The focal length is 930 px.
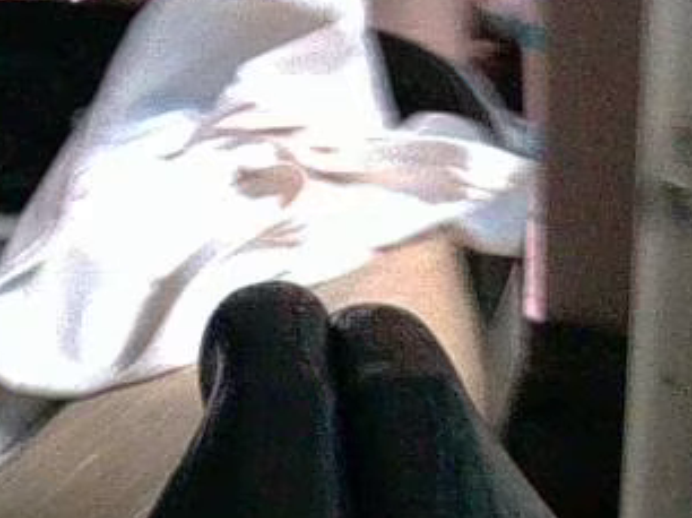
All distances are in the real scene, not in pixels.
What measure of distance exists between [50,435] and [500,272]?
172 mm

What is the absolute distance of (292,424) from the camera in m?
0.07

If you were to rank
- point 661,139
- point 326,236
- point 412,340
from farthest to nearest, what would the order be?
point 661,139 → point 326,236 → point 412,340

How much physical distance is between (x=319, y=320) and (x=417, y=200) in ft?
0.75

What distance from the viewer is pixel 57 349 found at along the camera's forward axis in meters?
0.30

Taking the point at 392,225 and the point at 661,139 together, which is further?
the point at 661,139

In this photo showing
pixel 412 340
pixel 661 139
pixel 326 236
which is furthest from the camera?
pixel 661 139

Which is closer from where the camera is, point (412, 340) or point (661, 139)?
point (412, 340)

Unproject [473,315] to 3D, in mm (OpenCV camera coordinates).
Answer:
(43, 20, 325)

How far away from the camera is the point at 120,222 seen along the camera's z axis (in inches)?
12.44

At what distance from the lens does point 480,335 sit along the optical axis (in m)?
0.33

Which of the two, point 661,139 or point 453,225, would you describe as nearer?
point 453,225

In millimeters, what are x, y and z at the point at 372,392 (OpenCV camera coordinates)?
(2, 11, 76)

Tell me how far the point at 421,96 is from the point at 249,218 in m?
0.12

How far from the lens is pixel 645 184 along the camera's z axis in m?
0.46

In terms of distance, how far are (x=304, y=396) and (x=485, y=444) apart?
15 mm

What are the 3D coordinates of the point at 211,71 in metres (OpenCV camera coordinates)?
(-0.050, -0.069, 0.337)

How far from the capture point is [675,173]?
0.44m

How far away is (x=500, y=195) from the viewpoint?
32.6cm

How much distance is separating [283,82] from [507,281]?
0.11m

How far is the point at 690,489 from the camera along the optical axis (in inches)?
20.25

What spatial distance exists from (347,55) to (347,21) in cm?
1.2

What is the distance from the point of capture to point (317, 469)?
6.8cm
